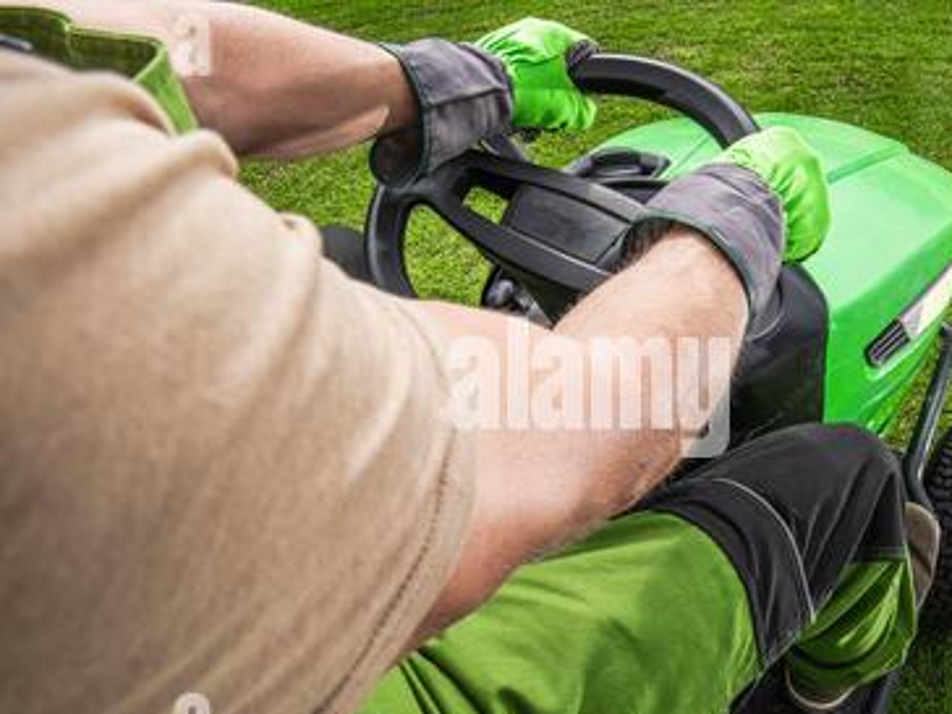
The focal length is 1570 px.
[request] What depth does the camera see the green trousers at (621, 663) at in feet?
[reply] 4.0
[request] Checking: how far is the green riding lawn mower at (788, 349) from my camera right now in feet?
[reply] 4.9
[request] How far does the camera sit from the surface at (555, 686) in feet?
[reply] 3.9
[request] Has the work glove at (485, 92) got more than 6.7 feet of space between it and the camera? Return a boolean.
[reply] false
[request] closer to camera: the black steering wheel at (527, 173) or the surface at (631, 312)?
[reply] surface at (631, 312)
